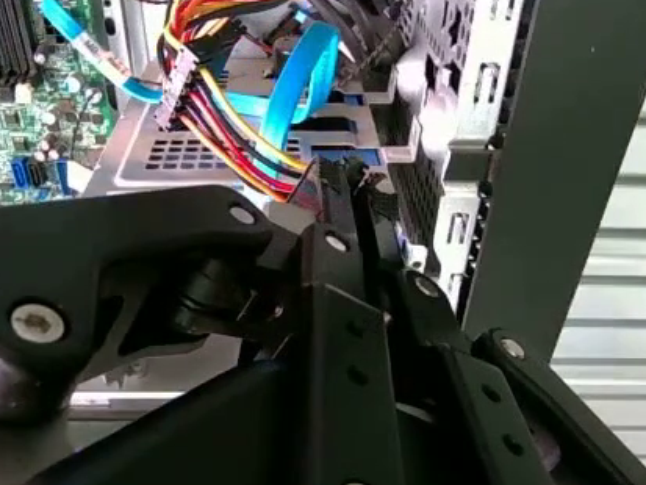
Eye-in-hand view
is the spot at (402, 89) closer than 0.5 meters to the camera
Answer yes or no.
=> yes
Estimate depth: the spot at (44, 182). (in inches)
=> Estimated at 13.6 inches.
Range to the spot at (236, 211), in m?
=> The camera is 0.115 meters from the spot at (236, 211).
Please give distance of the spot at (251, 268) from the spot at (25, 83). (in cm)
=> Around 24.4 centimeters.
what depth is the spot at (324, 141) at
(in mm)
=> It's roughly 252 millimeters from the lens.
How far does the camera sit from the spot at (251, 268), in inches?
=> 4.4 inches.
